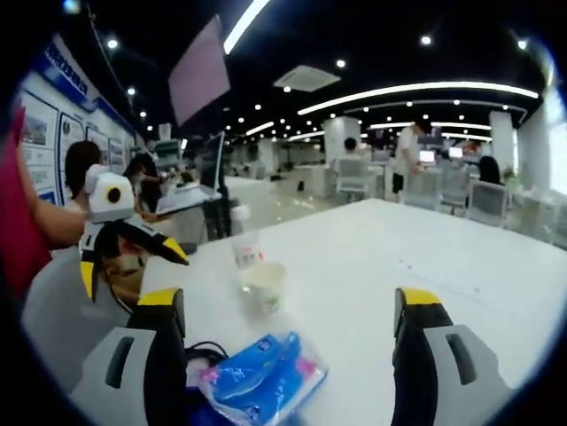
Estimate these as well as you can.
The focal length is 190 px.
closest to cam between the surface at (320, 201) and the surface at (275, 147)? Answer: The surface at (320, 201)
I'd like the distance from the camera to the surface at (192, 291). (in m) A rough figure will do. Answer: Approx. 0.4 metres
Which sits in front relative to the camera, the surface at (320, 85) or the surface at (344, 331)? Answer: The surface at (344, 331)
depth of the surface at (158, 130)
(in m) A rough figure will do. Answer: Approx. 3.6 metres
